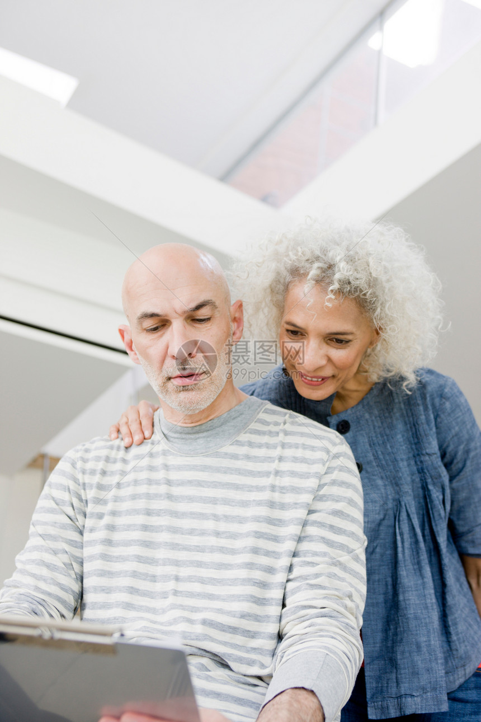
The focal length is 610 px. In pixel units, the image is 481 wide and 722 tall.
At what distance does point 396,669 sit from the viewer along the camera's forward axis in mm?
1165

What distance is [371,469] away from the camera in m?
1.31

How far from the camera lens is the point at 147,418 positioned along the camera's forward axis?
120 cm

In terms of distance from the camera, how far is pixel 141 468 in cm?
107

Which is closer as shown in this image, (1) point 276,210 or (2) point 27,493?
(1) point 276,210

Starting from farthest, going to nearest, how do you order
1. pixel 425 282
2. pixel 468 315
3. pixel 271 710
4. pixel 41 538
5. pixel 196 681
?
pixel 468 315 > pixel 425 282 > pixel 41 538 > pixel 196 681 > pixel 271 710

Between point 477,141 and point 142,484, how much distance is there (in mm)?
1148

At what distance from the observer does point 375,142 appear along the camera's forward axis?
1892 mm

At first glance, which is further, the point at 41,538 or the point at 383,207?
the point at 383,207

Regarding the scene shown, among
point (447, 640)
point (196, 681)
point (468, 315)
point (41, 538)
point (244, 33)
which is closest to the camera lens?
point (196, 681)

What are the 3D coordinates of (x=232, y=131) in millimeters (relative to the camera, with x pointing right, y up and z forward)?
(-49, 1381, 3684)

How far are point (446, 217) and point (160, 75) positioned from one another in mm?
2106

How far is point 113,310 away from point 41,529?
49.9 inches

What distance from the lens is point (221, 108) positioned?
3533mm

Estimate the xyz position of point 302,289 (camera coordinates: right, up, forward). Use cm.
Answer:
(13, 15, 130)

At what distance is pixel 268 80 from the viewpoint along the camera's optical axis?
3.39 m

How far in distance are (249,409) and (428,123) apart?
104cm

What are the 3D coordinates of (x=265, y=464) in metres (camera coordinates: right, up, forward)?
(0.04, -0.18, 1.04)

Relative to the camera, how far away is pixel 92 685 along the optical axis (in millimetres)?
565

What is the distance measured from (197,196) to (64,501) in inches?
50.1

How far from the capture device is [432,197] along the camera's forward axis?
1.68m

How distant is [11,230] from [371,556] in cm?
146

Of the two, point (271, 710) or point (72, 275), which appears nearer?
point (271, 710)
